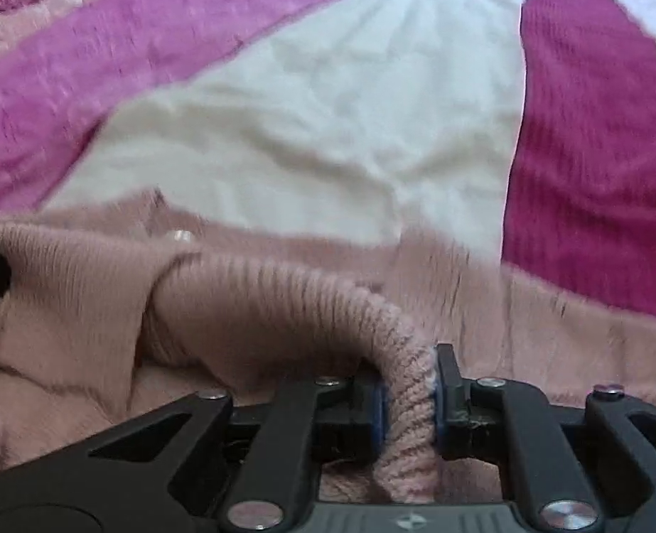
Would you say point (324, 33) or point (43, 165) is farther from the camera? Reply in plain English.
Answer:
I'd go with point (324, 33).
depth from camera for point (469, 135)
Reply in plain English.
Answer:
The camera is 31.9 centimetres from point (469, 135).
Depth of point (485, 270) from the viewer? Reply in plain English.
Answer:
Maybe 21.3 centimetres.
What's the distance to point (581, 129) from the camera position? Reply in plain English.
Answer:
Approximately 32.0 centimetres.
